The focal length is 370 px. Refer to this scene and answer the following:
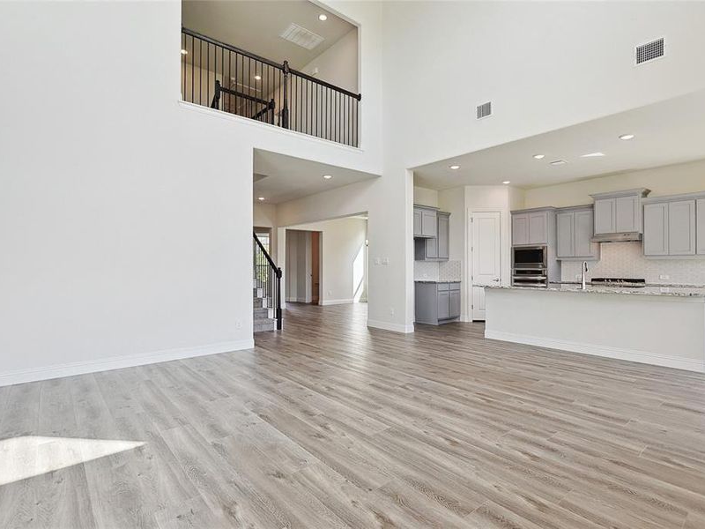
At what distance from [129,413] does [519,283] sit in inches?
290

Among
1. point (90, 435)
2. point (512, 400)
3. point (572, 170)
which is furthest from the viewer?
point (572, 170)

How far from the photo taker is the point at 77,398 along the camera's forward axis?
338 centimetres

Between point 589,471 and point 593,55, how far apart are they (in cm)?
449

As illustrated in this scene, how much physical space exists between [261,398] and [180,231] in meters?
2.63

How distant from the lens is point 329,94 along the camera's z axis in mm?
8083

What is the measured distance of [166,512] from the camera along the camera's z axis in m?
1.79

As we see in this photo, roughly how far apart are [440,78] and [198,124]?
386 centimetres

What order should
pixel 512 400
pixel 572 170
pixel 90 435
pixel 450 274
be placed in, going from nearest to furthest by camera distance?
pixel 90 435
pixel 512 400
pixel 572 170
pixel 450 274

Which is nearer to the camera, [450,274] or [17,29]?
[17,29]

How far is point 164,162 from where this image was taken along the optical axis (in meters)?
4.72

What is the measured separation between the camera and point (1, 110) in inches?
149

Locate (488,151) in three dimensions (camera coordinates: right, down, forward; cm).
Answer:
(206, -171, 552)

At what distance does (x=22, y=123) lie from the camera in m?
3.90

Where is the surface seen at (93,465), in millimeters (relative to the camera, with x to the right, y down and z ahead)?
(-1524, 1189, 2242)

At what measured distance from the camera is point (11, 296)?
12.6 feet

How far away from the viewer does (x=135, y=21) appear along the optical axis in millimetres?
4558

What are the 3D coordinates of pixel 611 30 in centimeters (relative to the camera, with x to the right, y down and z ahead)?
(294, -266, 411)

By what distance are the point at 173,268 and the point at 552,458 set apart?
14.7 feet

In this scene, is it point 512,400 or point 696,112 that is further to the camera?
point 696,112

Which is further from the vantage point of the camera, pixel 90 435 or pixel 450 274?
pixel 450 274

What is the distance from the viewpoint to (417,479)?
2030 mm

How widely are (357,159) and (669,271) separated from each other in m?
5.86
